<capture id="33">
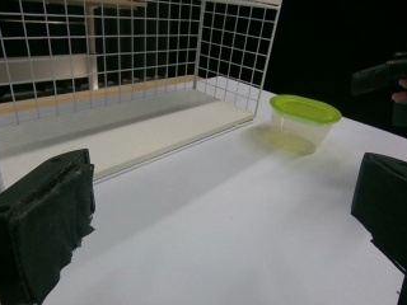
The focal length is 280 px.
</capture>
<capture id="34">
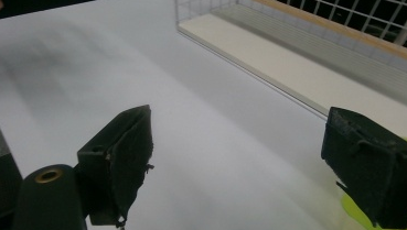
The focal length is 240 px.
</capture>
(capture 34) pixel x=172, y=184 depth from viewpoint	8.4 inches
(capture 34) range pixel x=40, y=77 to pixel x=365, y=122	14.1 inches
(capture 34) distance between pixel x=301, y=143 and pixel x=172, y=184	5.4 inches
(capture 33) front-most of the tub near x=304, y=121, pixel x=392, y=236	pixel x=392, y=236
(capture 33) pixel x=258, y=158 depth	15.4 inches
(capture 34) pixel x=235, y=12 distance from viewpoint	17.5 inches
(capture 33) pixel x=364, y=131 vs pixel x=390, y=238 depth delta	18.1 inches
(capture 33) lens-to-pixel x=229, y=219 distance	10.8 inches
